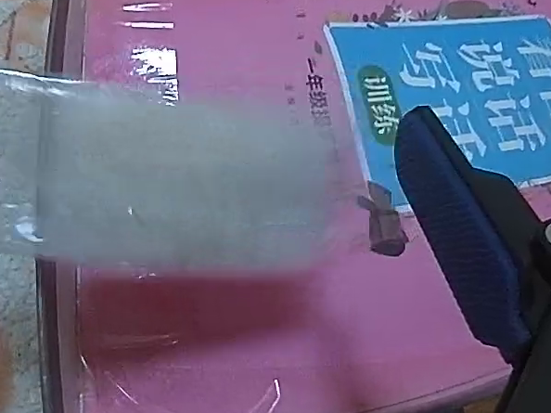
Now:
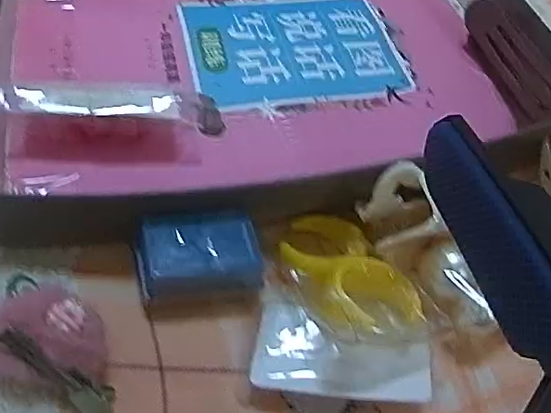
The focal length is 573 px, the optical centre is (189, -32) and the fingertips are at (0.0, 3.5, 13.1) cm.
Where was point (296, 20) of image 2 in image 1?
[482, 56]
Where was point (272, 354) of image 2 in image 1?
out of view
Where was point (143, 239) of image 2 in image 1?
out of view
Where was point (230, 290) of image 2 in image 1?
out of view
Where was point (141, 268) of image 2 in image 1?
out of view
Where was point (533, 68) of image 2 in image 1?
out of view
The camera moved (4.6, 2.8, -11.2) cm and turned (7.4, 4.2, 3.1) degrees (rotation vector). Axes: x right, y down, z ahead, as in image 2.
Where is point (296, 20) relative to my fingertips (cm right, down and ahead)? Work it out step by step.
Same point in image 1: (482, 56)
Lens distortion: too large to triangulate
Estimated depth ≈ 33.1 cm
Right of the camera = (x - centre x) · depth / focal length = (296 - 189) · 33.1 / 573 = 6.2 cm
Down from the camera = (y - centre y) · depth / focal length = (20 - (-32)) · 33.1 / 573 = 3.0 cm
From the fingertips = (right, down, depth) - fingertips = (6.2, 3.0, 33.1) - (0.0, 3.5, 13.1) = (6.2, -0.5, 20.0) cm
Would closing now pinch that exact spot? no
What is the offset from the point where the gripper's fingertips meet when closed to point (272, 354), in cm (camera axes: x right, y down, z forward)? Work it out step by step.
Same point in image 1: out of view, so can't triangulate
Estimated depth ≈ 16.0 cm
Right of the camera ≈ 2.8 cm
Down from the camera ≈ 13.0 cm
From the fingertips = (right, down, depth) - fingertips = (2.8, 13.0, 16.0) - (0.0, 3.5, 13.1) = (2.8, 9.5, 2.9) cm
Would closing now pinch that exact spot? no
